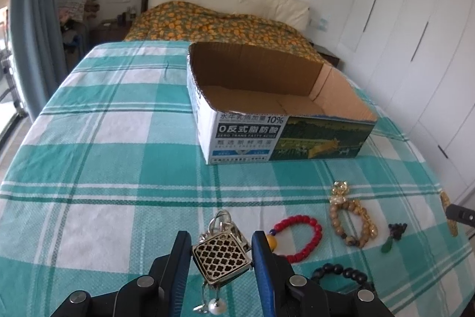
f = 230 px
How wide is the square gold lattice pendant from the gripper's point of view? 0.025 m
